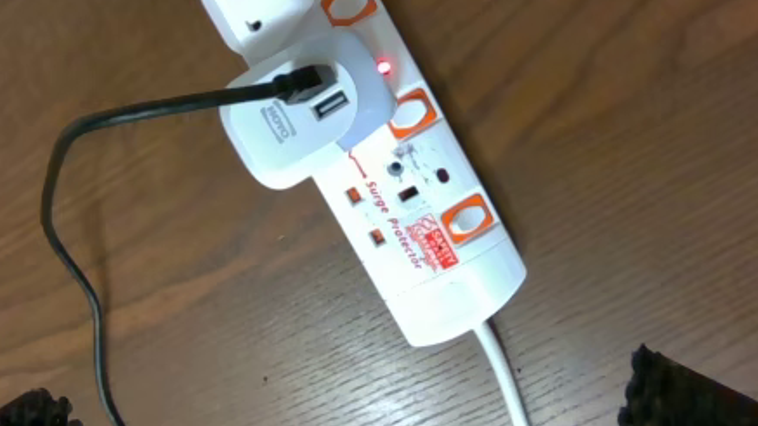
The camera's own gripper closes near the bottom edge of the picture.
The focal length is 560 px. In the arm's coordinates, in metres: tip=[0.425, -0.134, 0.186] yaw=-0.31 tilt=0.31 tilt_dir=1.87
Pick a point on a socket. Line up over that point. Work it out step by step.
Socket: pixel (424, 234)
Going straight down, the gripper lands at: (391, 227)
Error right in the image ≈ 0.015 m
Error up in the image ≈ -0.003 m
Image right, in the arm's axes = (cos(yaw), sin(yaw)) = (cos(-0.31), sin(-0.31)) = (0.952, -0.305)
Image up, in the arm's axes = (-sin(yaw), cos(yaw)) = (0.305, 0.952)
Move = error right × image right + error up × image up = 0.015 × (0.952, -0.305) + (-0.003) × (0.305, 0.952) = (0.013, -0.007) m
Goal = tip + move = (0.425, -0.134) + (0.013, -0.007) = (0.438, -0.141) m
Distance to move = √(0.013² + (-0.007)²) = 0.015 m
Lined up before moving (within 0.02 m)? 0.015 < 0.02, so yes
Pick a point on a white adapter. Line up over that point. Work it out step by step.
White adapter: pixel (285, 130)
Going straight down, the gripper lands at: (391, 227)
Error right in the image ≈ -0.041 m
Error up in the image ≈ 0.045 m
Image right, in the arm's axes = (cos(yaw), sin(yaw)) = (cos(-0.31), sin(-0.31)) = (0.952, -0.305)
Image up, in the arm's axes = (-sin(yaw), cos(yaw)) = (0.305, 0.952)
Move = error right × image right + error up × image up = -0.041 × (0.952, -0.305) + 0.045 × (0.305, 0.952) = (-0.025, 0.055) m
Goal = tip + move = (0.425, -0.134) + (-0.025, 0.055) = (0.400, -0.079) m
Distance to move = √((-0.025)² + 0.055²) = 0.060 m
Lined up before moving (within 0.02 m)? 0.060 ≥ 0.02, so no
